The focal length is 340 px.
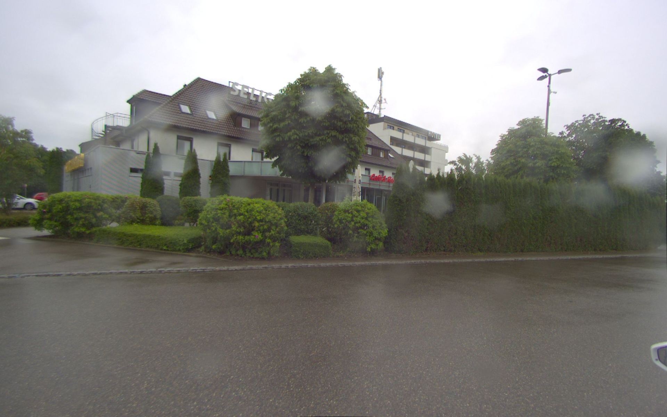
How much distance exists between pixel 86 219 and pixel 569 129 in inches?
1171

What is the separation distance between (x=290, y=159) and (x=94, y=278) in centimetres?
822

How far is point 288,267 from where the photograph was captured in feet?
32.7

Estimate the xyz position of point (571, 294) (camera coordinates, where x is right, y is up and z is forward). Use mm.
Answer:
(10334, -3498, 14995)

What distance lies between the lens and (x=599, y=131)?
23.4 m

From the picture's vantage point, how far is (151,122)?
969 inches

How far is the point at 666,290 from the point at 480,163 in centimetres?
7832

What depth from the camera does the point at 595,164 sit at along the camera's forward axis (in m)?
23.7

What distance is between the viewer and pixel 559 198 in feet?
49.4

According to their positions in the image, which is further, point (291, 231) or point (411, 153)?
point (411, 153)

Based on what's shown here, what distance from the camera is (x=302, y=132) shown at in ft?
45.9

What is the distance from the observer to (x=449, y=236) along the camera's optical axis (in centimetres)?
1256

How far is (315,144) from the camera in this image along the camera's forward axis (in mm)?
14053

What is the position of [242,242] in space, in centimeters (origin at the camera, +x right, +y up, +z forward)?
(-263, -86, 963)

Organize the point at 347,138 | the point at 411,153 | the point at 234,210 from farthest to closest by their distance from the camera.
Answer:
the point at 411,153
the point at 347,138
the point at 234,210

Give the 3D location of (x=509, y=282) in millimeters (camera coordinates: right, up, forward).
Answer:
(6971, -2765, 13725)

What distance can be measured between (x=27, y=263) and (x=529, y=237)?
16.2 meters

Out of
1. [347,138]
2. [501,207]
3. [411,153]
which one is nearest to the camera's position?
[501,207]

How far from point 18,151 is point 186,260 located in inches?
403

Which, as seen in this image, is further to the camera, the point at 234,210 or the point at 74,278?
the point at 74,278

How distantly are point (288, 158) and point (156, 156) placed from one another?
8177 millimetres

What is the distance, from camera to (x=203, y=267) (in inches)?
313
